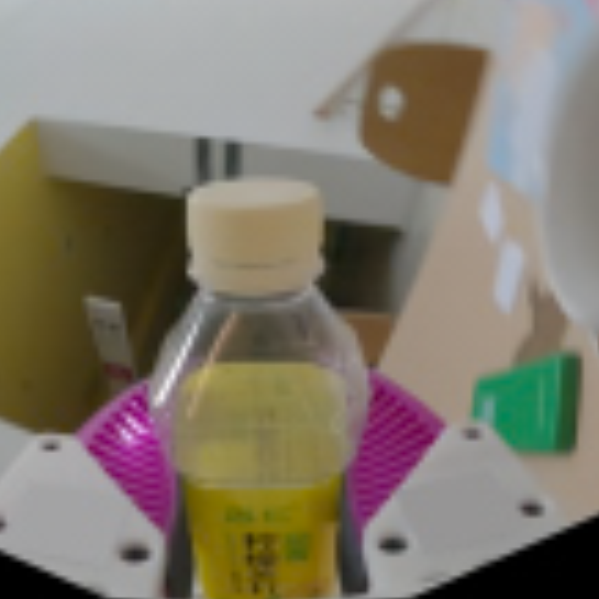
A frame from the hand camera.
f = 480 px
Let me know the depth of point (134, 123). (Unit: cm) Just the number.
330.4
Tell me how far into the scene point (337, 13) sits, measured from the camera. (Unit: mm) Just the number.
4578
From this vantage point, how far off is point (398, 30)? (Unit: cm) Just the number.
434.3
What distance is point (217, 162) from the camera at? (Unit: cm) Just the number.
352.1
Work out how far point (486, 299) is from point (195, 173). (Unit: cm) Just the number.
346.5
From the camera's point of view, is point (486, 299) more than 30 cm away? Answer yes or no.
yes
